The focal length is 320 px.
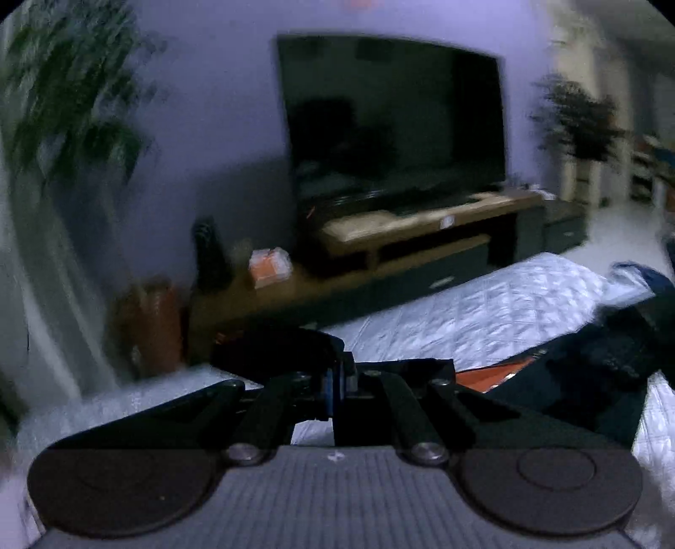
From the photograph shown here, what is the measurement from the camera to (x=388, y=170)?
1052mm

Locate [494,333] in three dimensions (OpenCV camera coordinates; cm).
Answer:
(24.2, 4.2, 42.8)

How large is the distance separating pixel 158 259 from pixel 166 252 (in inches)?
1.62

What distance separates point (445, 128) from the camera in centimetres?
105.2

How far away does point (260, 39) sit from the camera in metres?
0.85

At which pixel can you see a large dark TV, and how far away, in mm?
[392, 118], 966 mm

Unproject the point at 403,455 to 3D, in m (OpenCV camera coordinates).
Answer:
(0.017, 0.033, 0.065)

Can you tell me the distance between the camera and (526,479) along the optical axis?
0.05m

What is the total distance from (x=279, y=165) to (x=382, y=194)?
384 millimetres

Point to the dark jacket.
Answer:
[274,350]

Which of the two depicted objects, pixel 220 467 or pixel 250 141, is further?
pixel 250 141

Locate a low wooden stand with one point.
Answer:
(422, 236)

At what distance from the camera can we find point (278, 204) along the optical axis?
3.724 ft

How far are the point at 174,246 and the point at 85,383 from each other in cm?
56.0

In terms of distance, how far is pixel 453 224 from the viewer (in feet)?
3.40

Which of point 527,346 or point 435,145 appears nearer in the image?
point 527,346

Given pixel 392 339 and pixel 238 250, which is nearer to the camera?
pixel 392 339

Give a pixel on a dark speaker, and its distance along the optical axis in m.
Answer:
(209, 253), 0.907 m

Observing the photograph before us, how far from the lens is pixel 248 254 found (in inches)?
40.67

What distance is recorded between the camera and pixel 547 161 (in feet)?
5.61

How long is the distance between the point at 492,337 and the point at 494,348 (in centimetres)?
2.6

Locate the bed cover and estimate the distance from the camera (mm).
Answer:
[484,308], 487 mm
